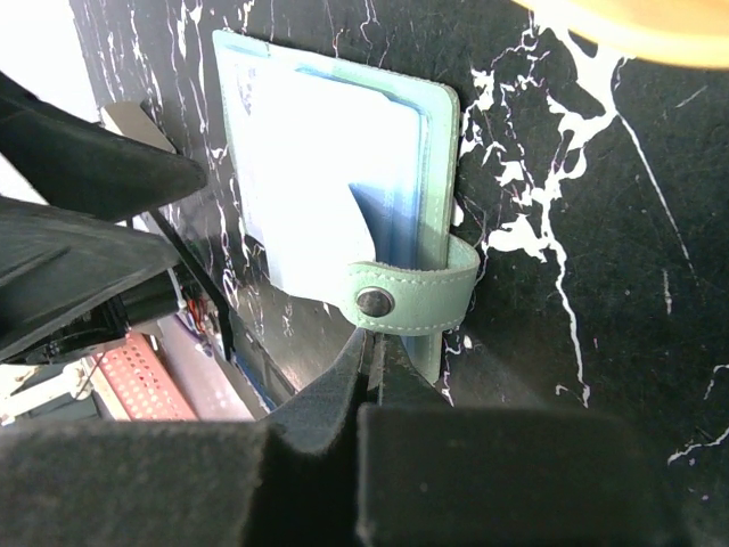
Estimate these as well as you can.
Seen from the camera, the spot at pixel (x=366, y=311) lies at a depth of 133mm.
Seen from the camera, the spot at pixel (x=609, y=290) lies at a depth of 108mm.
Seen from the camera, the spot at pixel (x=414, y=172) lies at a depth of 144mm.
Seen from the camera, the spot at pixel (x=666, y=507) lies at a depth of 29mm.
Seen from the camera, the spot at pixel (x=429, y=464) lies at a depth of 31mm.
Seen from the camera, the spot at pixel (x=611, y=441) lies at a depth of 31mm.
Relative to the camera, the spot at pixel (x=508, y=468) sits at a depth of 31mm.
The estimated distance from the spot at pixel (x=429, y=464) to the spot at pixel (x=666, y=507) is 15mm.
